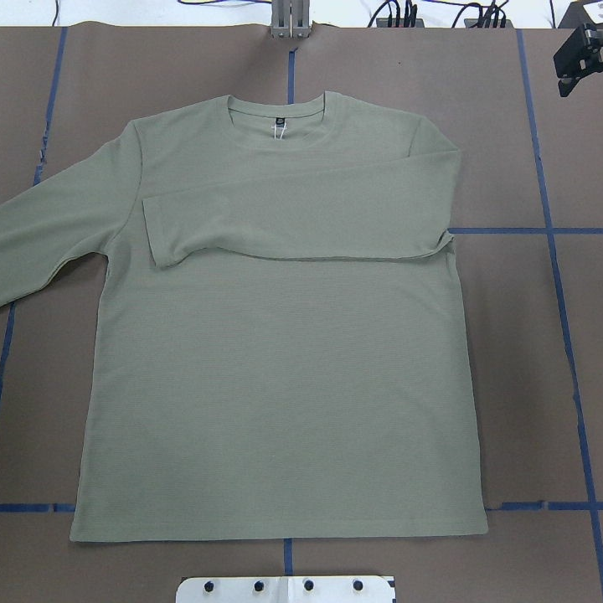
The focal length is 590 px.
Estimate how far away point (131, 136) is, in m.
0.942
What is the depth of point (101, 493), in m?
0.755
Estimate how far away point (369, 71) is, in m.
1.010
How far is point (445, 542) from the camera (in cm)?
74.3
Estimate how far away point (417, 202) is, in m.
0.907
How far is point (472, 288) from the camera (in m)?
0.865
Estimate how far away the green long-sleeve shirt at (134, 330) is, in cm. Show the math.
Real size: about 63.5 cm
Opposite edges: (130, 120), (139, 540)
Size in the image = sqrt((139 - 130)^2 + (540 - 120)^2) = 420 px
Depth = focal length * real size / size in the image = 590 * 63.5 / 420 = 89.2 cm
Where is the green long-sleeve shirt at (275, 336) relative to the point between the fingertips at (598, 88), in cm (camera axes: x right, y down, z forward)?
-40.2, 31.1, 11.6
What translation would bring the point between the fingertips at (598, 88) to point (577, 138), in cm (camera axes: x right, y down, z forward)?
9.0, -0.7, 24.8
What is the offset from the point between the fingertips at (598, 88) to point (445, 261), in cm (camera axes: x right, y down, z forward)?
-14.9, 20.2, 15.8
